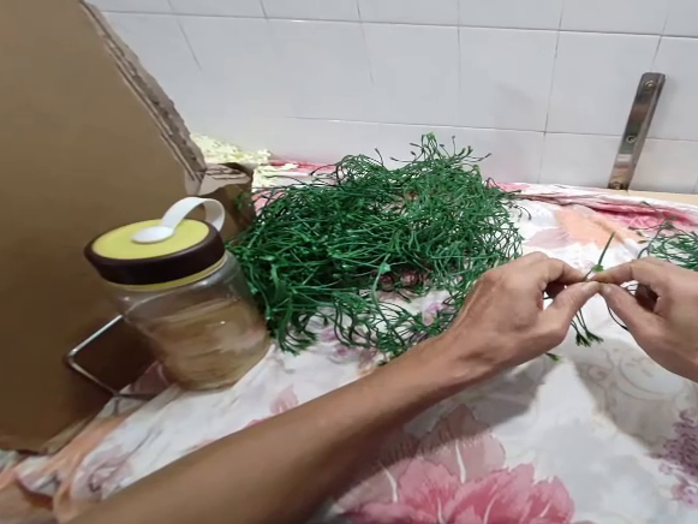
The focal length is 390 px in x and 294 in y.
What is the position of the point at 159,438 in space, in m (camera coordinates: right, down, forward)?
(-0.123, 0.168, 0.392)

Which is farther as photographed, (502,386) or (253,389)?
(253,389)

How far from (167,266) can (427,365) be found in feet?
0.607

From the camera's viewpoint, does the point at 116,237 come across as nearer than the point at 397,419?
No

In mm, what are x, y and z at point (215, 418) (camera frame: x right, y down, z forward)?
(-87, 152, 380)

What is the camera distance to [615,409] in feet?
0.929

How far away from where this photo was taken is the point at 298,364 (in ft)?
1.356

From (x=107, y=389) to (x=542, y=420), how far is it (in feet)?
1.158

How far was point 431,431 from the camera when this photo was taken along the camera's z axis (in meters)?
0.323

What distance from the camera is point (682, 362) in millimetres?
203

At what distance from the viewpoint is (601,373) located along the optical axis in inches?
12.25

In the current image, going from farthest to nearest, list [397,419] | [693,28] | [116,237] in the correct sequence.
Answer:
[693,28] → [116,237] → [397,419]

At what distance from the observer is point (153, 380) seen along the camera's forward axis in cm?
45.4

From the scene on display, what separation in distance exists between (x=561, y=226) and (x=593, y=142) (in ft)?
0.769

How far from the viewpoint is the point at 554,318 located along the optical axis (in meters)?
0.251

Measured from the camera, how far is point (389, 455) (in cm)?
31.9

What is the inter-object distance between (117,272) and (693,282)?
1.198ft

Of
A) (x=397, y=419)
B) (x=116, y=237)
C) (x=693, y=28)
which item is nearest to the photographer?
(x=397, y=419)

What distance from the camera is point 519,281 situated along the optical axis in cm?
25.4

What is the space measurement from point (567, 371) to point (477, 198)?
0.927 ft

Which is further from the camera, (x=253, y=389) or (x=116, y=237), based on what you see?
(x=253, y=389)

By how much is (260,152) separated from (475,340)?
28.40 inches

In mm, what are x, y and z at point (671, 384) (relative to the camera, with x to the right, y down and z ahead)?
(269, 148, 281)
